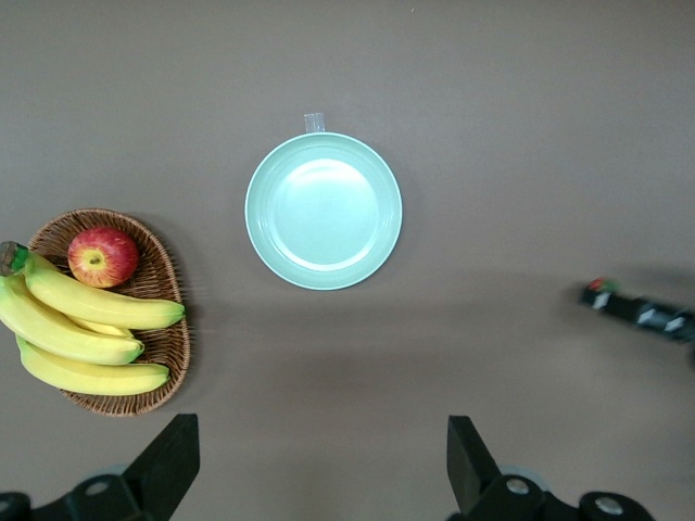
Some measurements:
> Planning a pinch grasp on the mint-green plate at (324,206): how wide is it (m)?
Somewhere near 0.197 m.
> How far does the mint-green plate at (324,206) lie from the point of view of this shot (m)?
Depth: 0.547 m.
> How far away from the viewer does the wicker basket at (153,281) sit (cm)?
Somewhere near 55.9 cm.
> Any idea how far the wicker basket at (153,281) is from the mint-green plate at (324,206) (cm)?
It comes to 24.9 cm.
